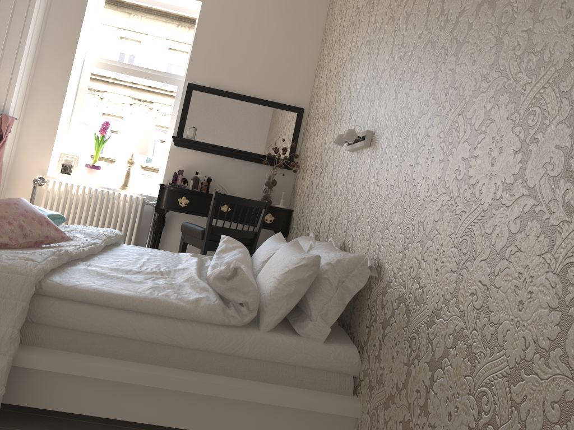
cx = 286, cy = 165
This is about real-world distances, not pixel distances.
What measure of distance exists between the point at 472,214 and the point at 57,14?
13.7 ft

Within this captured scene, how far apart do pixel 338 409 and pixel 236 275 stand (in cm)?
55

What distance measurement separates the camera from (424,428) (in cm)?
119

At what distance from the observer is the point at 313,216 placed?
3.17m

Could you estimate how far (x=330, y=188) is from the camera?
2.83 metres

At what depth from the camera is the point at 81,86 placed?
4.49 metres

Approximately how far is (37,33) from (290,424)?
3.79 metres

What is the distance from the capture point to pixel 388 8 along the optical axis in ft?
7.80

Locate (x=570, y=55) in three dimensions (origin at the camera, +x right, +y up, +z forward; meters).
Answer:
(0.54, 0.21, 0.94)

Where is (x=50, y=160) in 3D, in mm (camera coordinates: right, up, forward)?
(-2007, 41, 4201)

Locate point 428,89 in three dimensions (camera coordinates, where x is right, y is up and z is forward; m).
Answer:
(0.47, 0.25, 1.63)

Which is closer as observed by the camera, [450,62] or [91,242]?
[450,62]

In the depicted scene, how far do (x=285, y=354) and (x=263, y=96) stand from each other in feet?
9.98

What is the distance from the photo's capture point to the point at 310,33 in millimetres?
4526

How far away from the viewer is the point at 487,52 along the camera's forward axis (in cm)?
127

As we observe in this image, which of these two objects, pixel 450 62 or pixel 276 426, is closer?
pixel 450 62

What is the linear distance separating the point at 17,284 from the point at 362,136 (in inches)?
57.9

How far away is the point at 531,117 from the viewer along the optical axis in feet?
3.36

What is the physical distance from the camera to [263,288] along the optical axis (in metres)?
1.85

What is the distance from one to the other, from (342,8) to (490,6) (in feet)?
8.34

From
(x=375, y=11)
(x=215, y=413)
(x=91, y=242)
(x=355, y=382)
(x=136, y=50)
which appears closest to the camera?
(x=215, y=413)

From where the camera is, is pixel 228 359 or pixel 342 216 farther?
pixel 342 216

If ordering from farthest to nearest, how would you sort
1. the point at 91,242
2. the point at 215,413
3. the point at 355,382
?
the point at 91,242
the point at 355,382
the point at 215,413
